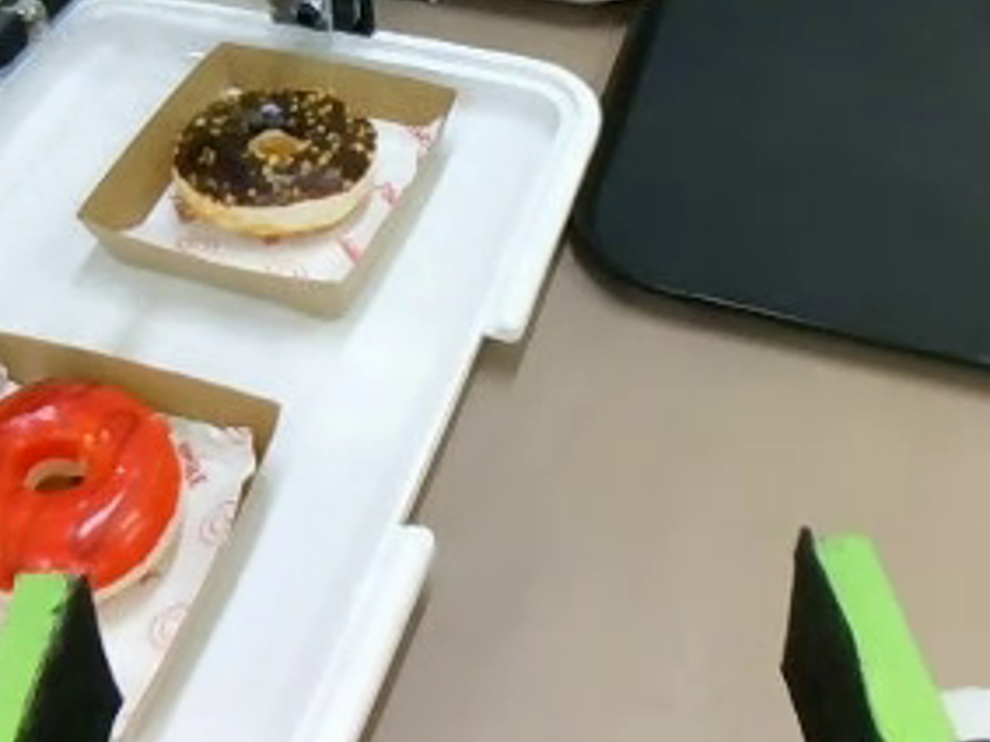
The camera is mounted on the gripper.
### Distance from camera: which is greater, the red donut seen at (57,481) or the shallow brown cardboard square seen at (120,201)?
The shallow brown cardboard square.

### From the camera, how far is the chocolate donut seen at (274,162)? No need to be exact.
57 centimetres.

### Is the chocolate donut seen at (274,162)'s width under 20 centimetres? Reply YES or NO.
YES.

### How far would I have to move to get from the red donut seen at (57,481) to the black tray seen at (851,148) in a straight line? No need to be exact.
41 centimetres.

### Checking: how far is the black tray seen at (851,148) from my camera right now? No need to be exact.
61 centimetres.

